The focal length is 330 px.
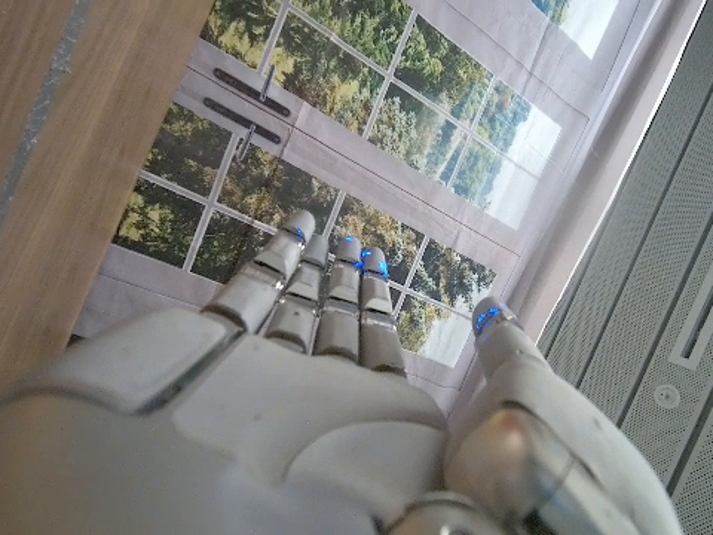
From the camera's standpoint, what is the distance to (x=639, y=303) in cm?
117.6

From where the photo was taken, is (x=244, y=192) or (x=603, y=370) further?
(x=603, y=370)

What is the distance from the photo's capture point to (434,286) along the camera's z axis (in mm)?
718

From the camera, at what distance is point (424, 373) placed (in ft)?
2.46

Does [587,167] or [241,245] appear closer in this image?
[241,245]

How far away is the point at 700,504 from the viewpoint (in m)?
0.84

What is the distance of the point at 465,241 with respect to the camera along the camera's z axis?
0.71m

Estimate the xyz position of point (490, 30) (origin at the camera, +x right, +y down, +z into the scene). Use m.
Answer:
(0.269, -0.433, 0.651)

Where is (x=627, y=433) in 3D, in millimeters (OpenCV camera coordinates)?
(949, 535, 1059)

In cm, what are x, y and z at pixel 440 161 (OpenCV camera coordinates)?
(17.4, -20.0, 67.3)

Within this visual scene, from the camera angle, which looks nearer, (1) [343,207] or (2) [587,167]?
(1) [343,207]

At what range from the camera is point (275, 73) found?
0.59m

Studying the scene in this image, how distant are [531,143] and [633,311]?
0.93 m

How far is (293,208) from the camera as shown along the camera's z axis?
2.057ft

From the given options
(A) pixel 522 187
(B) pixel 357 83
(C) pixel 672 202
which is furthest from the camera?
(C) pixel 672 202

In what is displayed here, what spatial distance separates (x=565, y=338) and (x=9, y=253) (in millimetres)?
1653

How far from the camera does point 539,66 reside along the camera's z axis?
0.68 meters

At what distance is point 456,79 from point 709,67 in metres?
1.47

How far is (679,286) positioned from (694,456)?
52.1cm

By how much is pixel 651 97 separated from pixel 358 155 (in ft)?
2.30

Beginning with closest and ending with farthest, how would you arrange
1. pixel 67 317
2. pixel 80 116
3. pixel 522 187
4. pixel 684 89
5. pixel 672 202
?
pixel 80 116 < pixel 67 317 < pixel 522 187 < pixel 672 202 < pixel 684 89

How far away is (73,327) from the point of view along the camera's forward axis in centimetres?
57.0

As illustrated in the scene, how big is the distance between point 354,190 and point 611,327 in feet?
4.05
